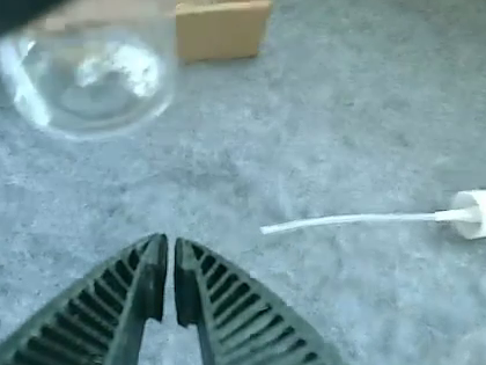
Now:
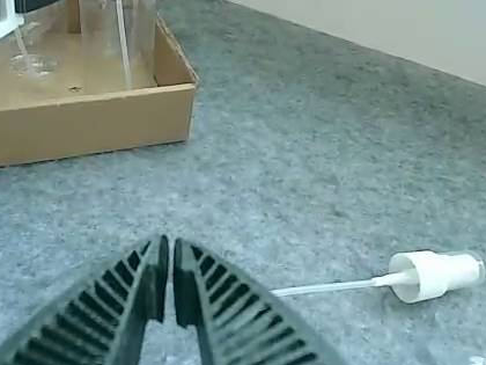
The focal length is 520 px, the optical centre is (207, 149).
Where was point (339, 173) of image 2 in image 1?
[411, 96]
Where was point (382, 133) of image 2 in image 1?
[460, 55]
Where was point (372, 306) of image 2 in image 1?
[429, 238]
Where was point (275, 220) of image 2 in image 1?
[341, 144]
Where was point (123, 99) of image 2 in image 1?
[199, 12]
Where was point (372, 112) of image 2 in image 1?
[454, 34]
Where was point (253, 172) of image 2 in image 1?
[324, 91]
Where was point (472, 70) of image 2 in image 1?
out of view
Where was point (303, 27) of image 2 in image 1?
out of view
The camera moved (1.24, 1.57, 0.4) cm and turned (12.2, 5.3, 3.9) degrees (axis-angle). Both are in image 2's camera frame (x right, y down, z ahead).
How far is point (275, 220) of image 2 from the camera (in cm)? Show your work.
In image 1: (341, 144)
Lens distortion: small
Without the rotation = (341, 144) rotated by (-12.2, -5.3, -3.9) degrees = (296, 248)
Disparity in y = 248 − 220 = 28 px
Pixels from centre = 248 − 149 = 99 px
Depth = (focal length × move down − pixels from centre × move ahead) / disparity = (520 × 1.57 − 99 × 0.4) / 28 = (816.4 − 39.6) / 28 = 776.8 / 28 = 27.7 cm
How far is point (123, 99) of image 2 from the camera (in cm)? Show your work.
In image 1: (199, 12)
Lens distortion: small
Without the rotation = (199, 12) rotated by (-12.2, -5.3, -3.9) degrees = (146, 128)
Disparity in y = 128 − 99 = 29 px
Pixels from centre = 128 − 149 = -21 px
Depth = (focal length × move down − pixels from centre × move ahead) / disparity = (520 × 1.57 − (-21) × 0.4) / 29 = (816.4 − (-8.4)) / 29 = 824.8 / 29 = 28.4 cm
